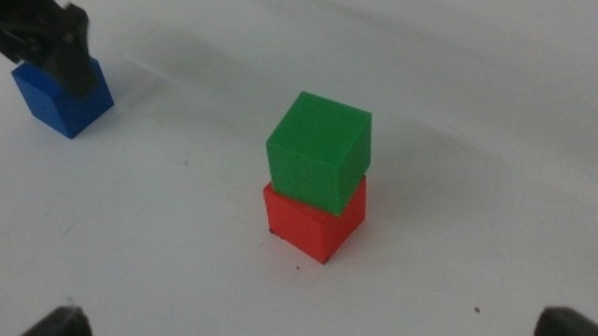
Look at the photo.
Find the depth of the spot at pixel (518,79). 59.2 cm
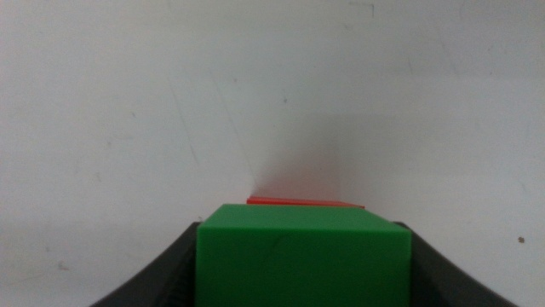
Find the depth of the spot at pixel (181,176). 20.7 cm
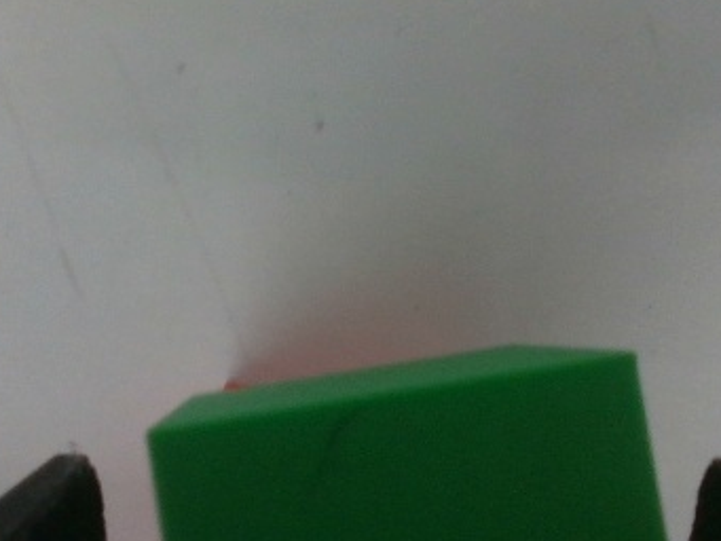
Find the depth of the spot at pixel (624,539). 10.6 cm
